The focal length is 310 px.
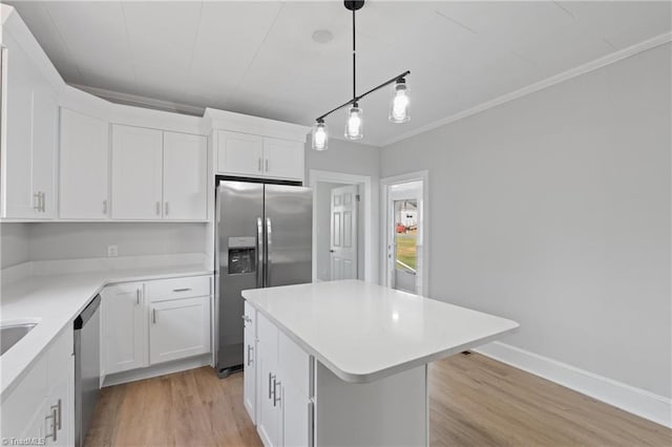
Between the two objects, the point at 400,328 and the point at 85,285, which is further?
the point at 85,285

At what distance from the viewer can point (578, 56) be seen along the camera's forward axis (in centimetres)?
230

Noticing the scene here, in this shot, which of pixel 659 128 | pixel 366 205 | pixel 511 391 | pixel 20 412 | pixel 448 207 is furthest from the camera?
pixel 366 205

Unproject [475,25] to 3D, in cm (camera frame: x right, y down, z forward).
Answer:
(88, -125, 195)

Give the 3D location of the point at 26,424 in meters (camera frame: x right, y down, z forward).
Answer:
(-1.09, 0.71, 1.09)

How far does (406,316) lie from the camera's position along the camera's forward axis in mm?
1540

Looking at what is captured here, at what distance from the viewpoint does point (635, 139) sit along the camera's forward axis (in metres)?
2.21

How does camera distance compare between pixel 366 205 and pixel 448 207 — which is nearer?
pixel 448 207

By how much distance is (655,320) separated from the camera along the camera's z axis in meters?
2.12

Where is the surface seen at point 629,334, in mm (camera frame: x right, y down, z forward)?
(2120, 800, 2240)

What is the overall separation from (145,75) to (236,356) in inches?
99.5

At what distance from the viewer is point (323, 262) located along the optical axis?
222 inches

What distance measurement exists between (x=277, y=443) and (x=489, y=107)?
10.9 ft

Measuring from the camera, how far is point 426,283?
3850 millimetres

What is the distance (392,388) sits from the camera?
1.45 meters

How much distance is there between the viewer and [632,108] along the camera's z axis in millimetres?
2230

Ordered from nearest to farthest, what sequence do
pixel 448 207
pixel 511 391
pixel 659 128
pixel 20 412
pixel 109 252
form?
pixel 20 412
pixel 659 128
pixel 511 391
pixel 109 252
pixel 448 207

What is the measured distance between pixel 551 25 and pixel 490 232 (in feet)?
5.93

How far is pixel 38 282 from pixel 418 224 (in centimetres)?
484

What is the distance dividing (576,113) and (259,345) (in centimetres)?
299

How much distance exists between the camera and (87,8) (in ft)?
5.87

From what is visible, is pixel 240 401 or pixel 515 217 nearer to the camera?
pixel 240 401

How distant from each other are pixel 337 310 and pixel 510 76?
243 centimetres
